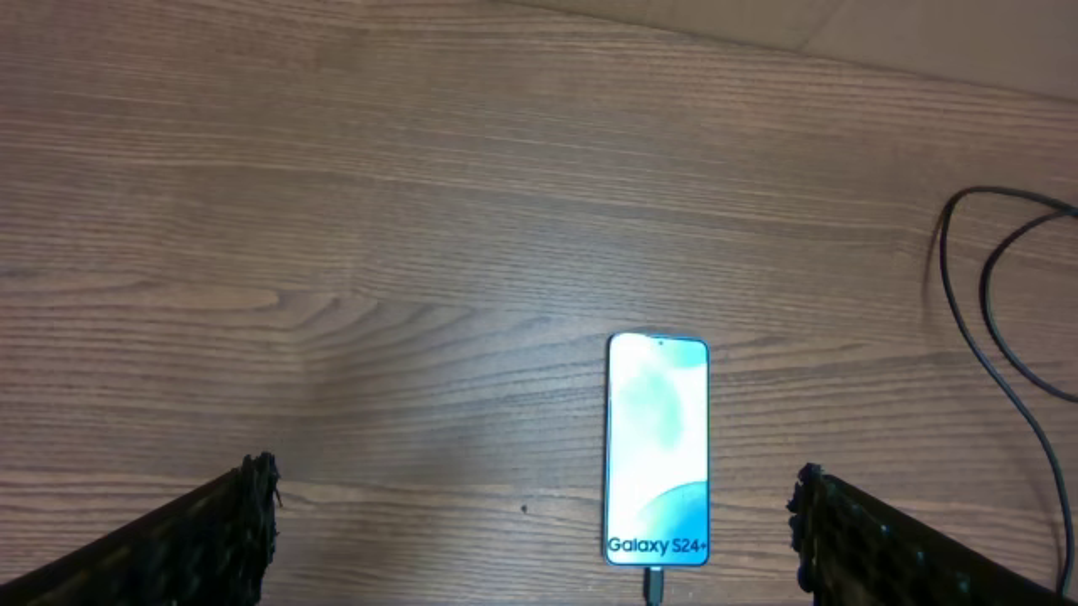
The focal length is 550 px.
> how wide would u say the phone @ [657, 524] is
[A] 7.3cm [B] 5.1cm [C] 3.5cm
A
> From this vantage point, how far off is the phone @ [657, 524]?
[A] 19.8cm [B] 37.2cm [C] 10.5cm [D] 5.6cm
B
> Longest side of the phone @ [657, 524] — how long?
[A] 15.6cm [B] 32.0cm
A
